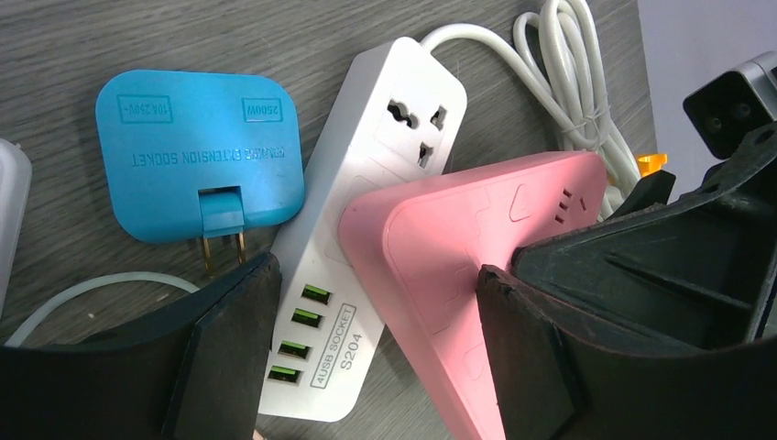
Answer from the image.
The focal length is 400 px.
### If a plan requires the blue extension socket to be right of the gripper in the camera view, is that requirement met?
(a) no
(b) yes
(a) no

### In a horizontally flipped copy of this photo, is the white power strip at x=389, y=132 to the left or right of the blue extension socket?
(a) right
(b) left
(b) left

